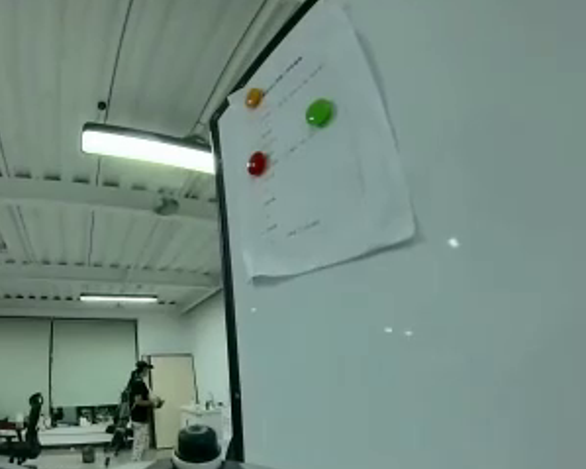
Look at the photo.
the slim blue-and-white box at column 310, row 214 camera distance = no slim blue-and-white box in this image
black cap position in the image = column 198, row 442
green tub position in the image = green tub not visible
